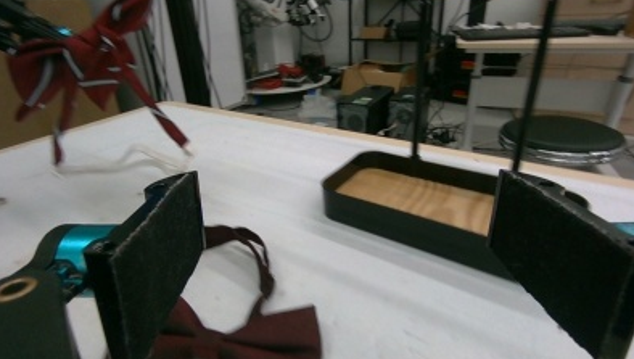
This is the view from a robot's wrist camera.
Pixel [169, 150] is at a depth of 0.481 m.
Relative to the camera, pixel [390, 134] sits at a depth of 1.810 m.
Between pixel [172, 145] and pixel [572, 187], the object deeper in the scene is pixel [172, 145].
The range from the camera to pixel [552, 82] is 1.614 m.
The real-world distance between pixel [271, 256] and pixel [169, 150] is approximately 0.285 m.
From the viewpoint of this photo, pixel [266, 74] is 2.967 m away.
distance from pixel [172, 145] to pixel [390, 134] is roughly 1.449 m
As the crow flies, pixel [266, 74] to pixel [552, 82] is 2.082 m.
